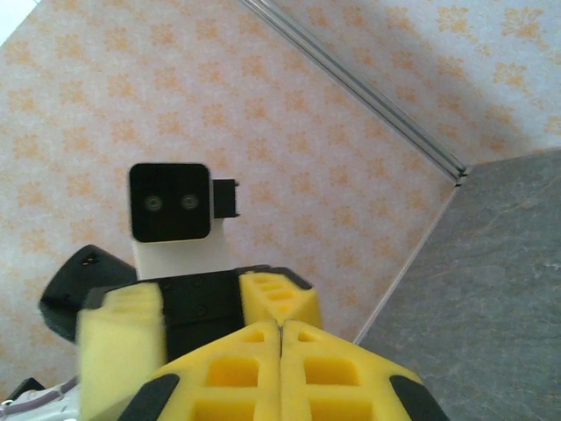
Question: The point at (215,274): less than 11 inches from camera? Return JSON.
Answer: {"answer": true}

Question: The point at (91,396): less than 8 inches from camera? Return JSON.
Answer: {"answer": true}

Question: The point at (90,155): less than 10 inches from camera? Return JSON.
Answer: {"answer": false}

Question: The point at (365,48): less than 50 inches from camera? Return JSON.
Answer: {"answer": true}

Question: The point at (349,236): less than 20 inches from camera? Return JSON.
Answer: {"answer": false}

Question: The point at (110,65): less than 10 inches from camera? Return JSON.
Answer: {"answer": false}

